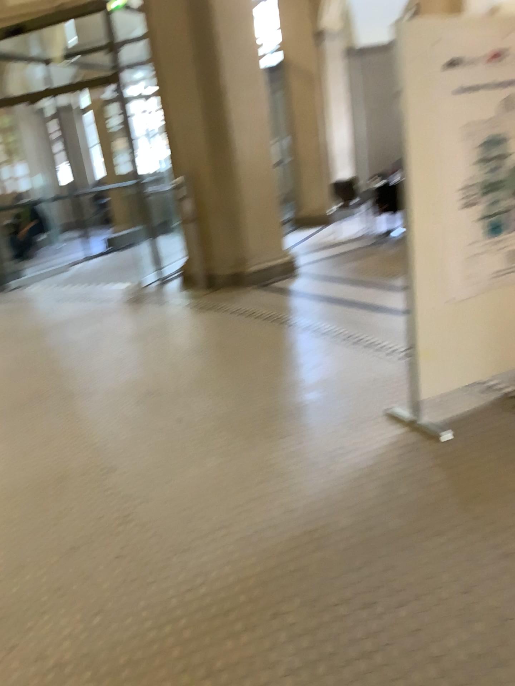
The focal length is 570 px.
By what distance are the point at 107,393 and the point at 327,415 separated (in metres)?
1.67

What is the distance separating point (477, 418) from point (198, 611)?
5.91ft

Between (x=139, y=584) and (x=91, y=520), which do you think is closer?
(x=139, y=584)

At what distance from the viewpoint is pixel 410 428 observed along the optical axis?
9.89 ft

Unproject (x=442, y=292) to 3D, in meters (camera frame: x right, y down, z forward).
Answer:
(0.93, -0.25, 2.89)

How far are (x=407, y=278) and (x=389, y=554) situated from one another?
1334mm

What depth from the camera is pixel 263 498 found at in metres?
2.58

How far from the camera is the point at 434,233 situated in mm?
2781

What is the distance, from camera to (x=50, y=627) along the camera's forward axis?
6.66 feet

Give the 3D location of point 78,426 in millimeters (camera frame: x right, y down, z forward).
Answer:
(-1147, 541, 3617)

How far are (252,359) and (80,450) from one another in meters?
1.52

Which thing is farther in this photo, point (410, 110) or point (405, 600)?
point (410, 110)

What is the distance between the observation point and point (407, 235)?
274 centimetres

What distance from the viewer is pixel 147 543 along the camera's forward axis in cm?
239

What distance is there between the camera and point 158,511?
2.60 m

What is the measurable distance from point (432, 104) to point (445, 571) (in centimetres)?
199

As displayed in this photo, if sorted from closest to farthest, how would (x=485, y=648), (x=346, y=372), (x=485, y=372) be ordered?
(x=485, y=648)
(x=485, y=372)
(x=346, y=372)

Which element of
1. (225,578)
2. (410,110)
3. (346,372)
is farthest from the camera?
(346,372)

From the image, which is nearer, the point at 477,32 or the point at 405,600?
the point at 405,600

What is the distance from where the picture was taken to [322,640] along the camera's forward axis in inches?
71.7

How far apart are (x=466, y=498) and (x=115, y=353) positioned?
10.9 ft

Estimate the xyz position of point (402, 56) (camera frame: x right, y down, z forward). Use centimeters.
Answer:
(63, -125, 251)

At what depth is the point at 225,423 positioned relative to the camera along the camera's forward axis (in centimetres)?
337
